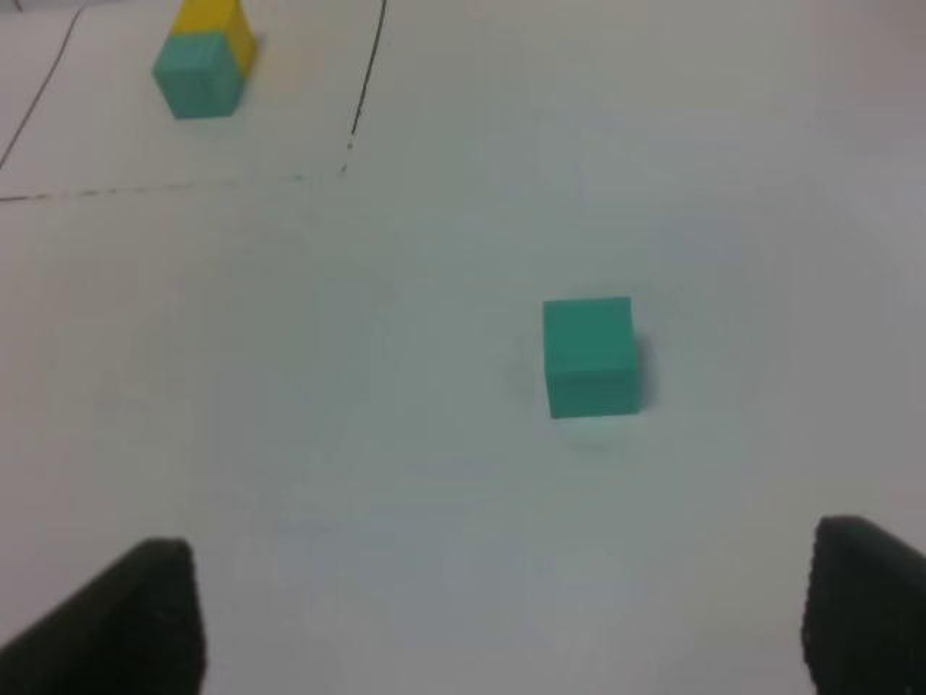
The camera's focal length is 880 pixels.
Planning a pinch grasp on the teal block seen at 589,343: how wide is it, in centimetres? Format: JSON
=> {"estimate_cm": 4.0}
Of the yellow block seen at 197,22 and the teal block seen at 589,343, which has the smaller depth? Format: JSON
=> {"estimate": "teal block"}
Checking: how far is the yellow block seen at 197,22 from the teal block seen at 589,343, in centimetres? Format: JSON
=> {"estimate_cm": 39.7}
